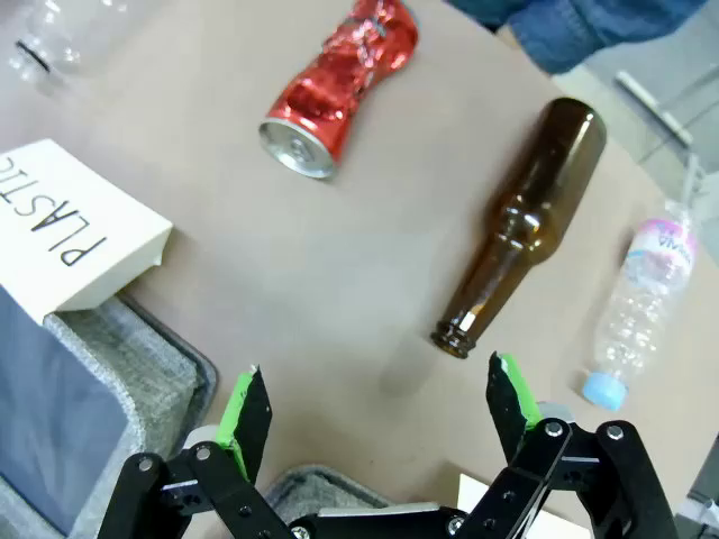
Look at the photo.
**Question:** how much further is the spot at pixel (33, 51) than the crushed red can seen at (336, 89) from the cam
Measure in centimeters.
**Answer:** 5.1 centimeters

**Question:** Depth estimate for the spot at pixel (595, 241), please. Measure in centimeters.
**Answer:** 21.7 centimeters

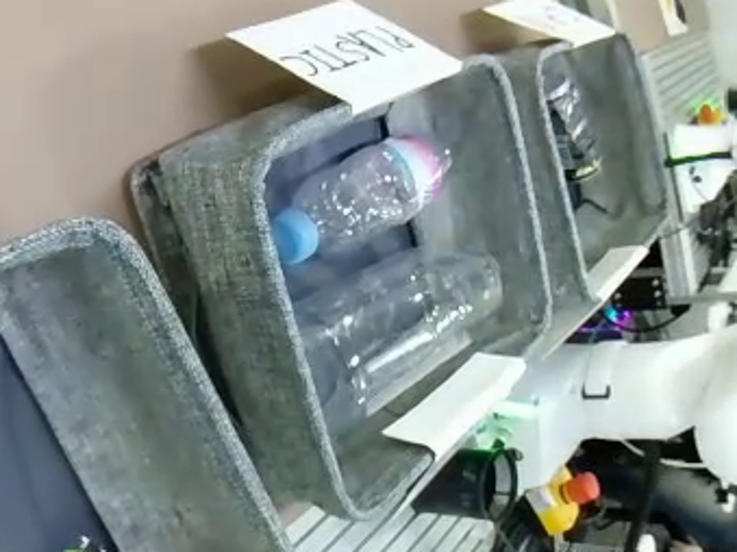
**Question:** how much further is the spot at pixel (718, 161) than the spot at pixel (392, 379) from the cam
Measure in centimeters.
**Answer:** 151.2 centimeters

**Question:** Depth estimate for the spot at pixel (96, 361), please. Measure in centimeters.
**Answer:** 34.9 centimeters

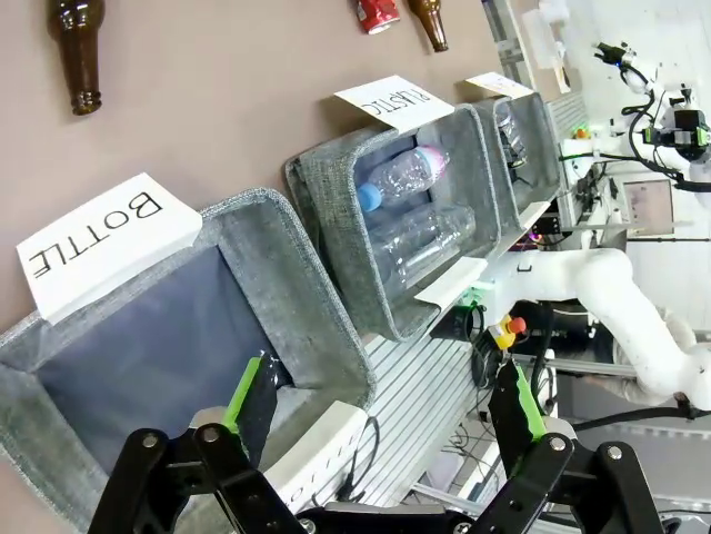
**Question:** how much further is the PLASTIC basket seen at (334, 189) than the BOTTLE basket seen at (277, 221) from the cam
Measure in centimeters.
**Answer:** 5.8 centimeters

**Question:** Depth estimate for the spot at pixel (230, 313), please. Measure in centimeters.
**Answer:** 37.7 centimeters

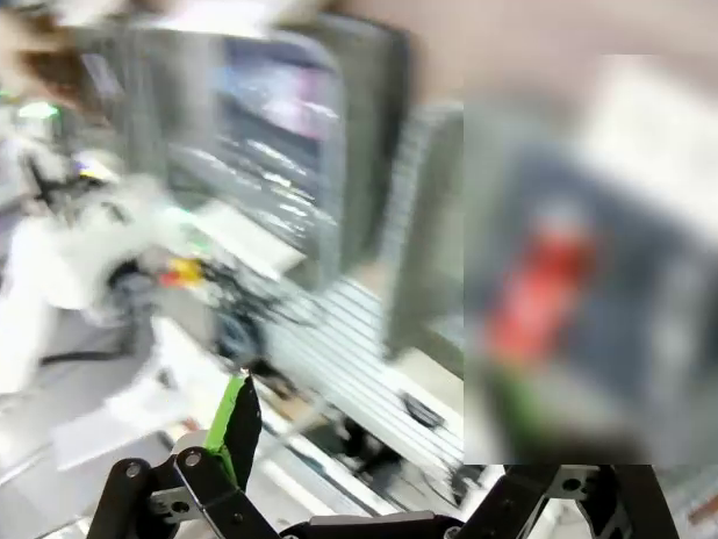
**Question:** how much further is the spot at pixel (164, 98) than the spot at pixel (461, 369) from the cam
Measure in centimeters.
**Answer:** 10.0 centimeters

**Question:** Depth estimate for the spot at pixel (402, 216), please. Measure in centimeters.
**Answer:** 22.2 centimeters

